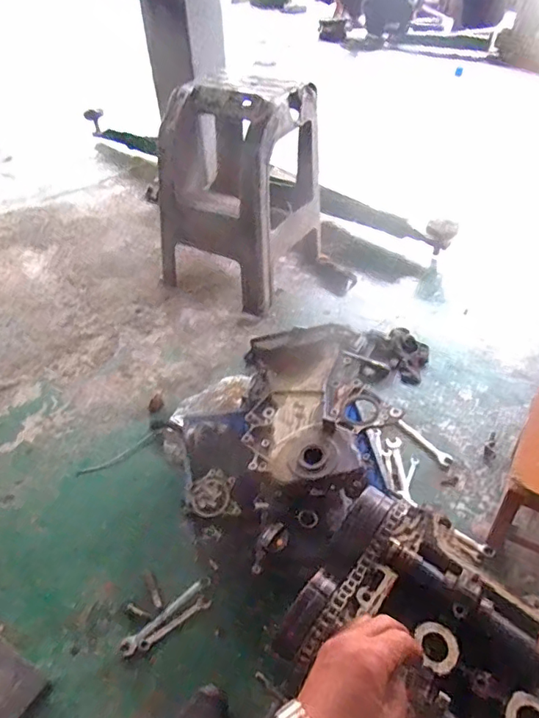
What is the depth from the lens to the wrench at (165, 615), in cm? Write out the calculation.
Edges: (121, 654), (210, 583)
Real size parallel to the image plane: about 22.8 cm
Size in pixels = sqrt((210 - 121)^2 + (654 - 583)^2) = 114 px
Focal length: about 510 px
Distance = focal length * real size / size in pixels = 510 * 22.8 / 114 = 102.0 cm
